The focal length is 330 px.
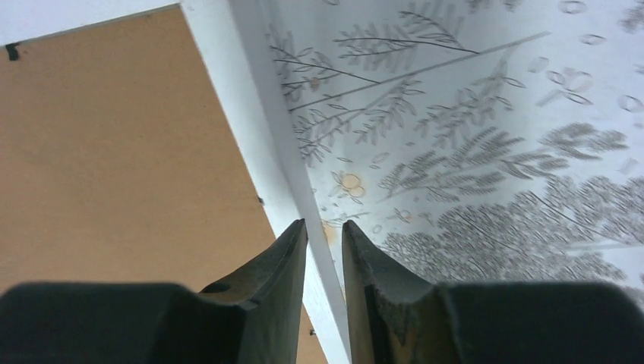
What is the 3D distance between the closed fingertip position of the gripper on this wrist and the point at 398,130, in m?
0.057

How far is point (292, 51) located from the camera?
140 mm

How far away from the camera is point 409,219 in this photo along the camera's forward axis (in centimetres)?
18.6

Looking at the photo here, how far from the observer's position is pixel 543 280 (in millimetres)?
198

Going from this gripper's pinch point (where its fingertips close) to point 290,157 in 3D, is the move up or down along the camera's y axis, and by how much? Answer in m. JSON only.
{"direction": "up", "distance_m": 0.032}

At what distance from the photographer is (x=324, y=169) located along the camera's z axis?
175mm

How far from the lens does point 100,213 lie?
201 millimetres

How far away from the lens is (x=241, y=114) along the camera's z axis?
0.136 meters

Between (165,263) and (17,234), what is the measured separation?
0.111m

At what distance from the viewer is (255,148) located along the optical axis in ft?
0.477

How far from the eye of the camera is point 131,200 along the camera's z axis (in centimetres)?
18.9

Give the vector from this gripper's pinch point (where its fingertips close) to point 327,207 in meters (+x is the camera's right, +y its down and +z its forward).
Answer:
(0.002, -0.006, 0.042)

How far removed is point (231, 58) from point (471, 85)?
0.320 feet

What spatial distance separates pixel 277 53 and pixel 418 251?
0.138 m

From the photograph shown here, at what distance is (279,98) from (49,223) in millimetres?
185

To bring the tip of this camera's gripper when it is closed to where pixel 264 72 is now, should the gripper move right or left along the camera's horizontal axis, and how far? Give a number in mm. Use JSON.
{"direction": "left", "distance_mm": 24}

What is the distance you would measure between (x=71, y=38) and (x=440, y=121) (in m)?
0.161

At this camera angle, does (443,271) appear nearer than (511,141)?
No

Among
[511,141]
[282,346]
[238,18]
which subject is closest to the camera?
[282,346]

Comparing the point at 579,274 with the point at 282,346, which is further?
the point at 579,274

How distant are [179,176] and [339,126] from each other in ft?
0.287

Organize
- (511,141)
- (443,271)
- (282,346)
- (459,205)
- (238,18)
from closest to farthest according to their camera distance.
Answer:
(282,346)
(238,18)
(511,141)
(459,205)
(443,271)

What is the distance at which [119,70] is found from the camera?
140mm

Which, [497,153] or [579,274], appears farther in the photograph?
[579,274]

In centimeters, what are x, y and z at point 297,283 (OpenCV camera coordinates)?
(-0.9, 3.3, 11.0)

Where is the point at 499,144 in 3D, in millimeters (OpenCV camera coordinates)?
(80, -19, 150)

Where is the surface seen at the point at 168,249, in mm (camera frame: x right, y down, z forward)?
(-101, 41, 211)
